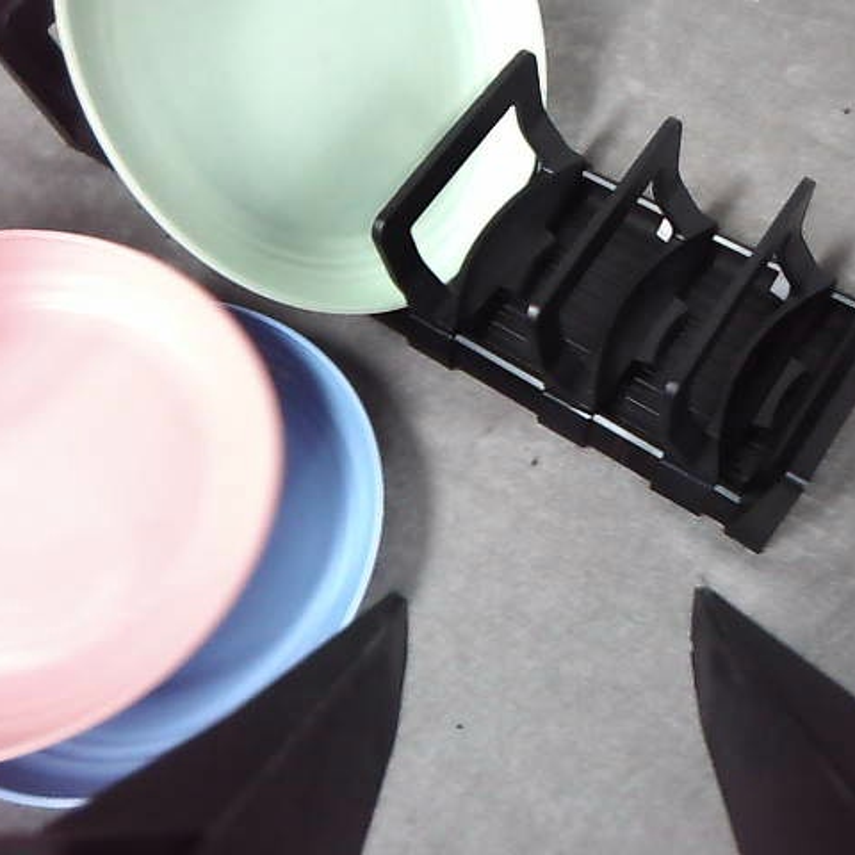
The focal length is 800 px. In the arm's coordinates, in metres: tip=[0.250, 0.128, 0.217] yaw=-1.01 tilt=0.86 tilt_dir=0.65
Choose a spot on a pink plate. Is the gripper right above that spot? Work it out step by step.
Pink plate: pixel (125, 417)
Spot straight below the gripper: (594, 750)
Gap right in the image: about -0.188 m
Gap up in the image: about 0.124 m
Image right, in the arm's axes = (cos(yaw), sin(yaw)) = (cos(-1.01), sin(-1.01)) = (0.532, -0.847)
Image up, in the arm's axes = (-sin(yaw), cos(yaw)) = (0.847, 0.532)
Move = gap right * image right + gap up * image up = -0.188 * (0.532, -0.847) + 0.124 * (0.847, 0.532) = (0.005, 0.225) m
Goal = tip + move = (0.250, 0.128) + (0.005, 0.225) = (0.255, 0.353) m
Length of the move = sqrt(0.005^2 + 0.225^2) = 0.225 m
Lined up (within 0.02 m)? 0.225 >= 0.02, so no
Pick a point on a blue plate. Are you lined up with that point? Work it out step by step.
Blue plate: pixel (303, 595)
Spot straight below the gripper: (594, 750)
Gap right in the image: about -0.112 m
Gap up in the image: about 0.055 m
Image right, in the arm's axes = (cos(yaw), sin(yaw)) = (cos(-1.01), sin(-1.01)) = (0.532, -0.847)
Image up, in the arm's axes = (-sin(yaw), cos(yaw)) = (0.847, 0.532)
Move = gap right * image right + gap up * image up = -0.112 * (0.532, -0.847) + 0.055 * (0.847, 0.532) = (-0.013, 0.124) m
Goal = tip + move = (0.250, 0.128) + (-0.013, 0.124) = (0.237, 0.252) m
Length of the move = sqrt((-0.013)^2 + 0.124^2) = 0.125 m
Lined up (within 0.02 m)? 0.125 >= 0.02, so no
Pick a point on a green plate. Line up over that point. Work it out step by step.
Green plate: pixel (264, 123)
Spot straight below the gripper: (594, 750)
Gap right in the image: about -0.119 m
Gap up in the image: about 0.217 m
Image right, in the arm's axes = (cos(yaw), sin(yaw)) = (cos(-1.01), sin(-1.01)) = (0.532, -0.847)
Image up, in the arm's axes = (-sin(yaw), cos(yaw)) = (0.847, 0.532)
Move = gap right * image right + gap up * image up = -0.119 * (0.532, -0.847) + 0.217 * (0.847, 0.532) = (0.120, 0.216) m
Goal = tip + move = (0.250, 0.128) + (0.120, 0.216) = (0.370, 0.344) m
Length of the move = sqrt(0.120^2 + 0.216^2) = 0.247 m
Lined up before moving (within 0.02 m)? 0.247 >= 0.02, so no
